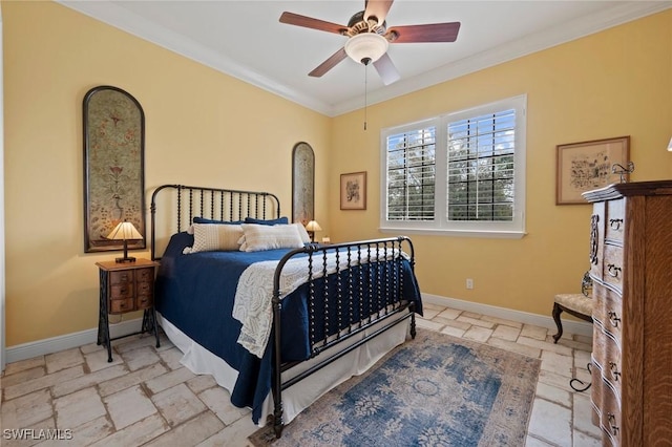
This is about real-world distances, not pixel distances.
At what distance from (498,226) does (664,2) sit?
88.9 inches

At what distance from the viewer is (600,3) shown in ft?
8.23

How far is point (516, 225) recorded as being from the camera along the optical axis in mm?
3174

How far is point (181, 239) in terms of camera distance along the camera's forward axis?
276 centimetres

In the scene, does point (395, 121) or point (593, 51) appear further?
point (395, 121)

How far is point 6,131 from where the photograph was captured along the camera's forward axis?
7.17 ft

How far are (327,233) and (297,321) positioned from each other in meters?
3.40

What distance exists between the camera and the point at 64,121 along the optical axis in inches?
95.7

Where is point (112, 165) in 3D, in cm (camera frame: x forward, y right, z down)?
(266, -208, -54)

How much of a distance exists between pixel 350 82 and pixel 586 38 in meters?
2.53

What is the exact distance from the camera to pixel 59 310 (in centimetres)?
245

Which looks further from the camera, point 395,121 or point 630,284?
point 395,121

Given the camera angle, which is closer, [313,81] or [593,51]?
[593,51]

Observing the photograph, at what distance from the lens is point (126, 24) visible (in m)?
2.71

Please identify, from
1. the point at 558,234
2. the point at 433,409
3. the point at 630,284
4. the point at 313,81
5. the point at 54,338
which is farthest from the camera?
the point at 313,81

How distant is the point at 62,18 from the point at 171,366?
303 centimetres

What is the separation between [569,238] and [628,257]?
86.6 inches

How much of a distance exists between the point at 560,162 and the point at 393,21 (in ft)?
7.08

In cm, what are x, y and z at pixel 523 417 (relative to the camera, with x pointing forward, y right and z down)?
(165, 109, 112)

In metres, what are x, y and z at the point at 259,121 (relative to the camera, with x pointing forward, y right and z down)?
(3.91, -1.04, -1.40)

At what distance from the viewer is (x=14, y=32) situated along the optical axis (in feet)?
7.25

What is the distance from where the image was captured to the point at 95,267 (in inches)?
103

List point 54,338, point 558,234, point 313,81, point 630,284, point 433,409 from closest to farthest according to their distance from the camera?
point 630,284 < point 433,409 < point 54,338 < point 558,234 < point 313,81
